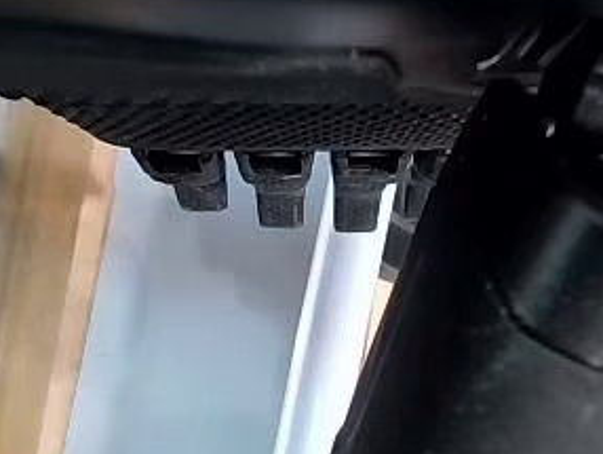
(1) How far is the spot at pixel (464, 355) from me, looking through this camera in inches?
Solution: About 2.2 inches from the camera.
(2) What is the distance between the camera and the spot at pixel (85, 81) in inches?
Solution: Around 2.6 inches.
(3) The spot at pixel (471, 85) and the spot at pixel (401, 383): distance in inches?
Solution: Close to 1.2 inches.
(4) depth check: the spot at pixel (53, 414) vs the spot at pixel (553, 286), which is farther
Solution: The spot at pixel (53, 414) sits farther back.
(5) Can you tell how far the spot at pixel (441, 381) is from the camera in inches?
Solution: I'd estimate 2.3 inches.
(6) What's the range from the camera to the spot at pixel (471, 85) in inches?
Solution: It's roughly 2.5 inches from the lens.
(7) What's the as-the-crow-flies distance from the spot at pixel (53, 414) to the spot at pixel (553, 286) in inches?
Solution: Straight line: 20.3 inches.
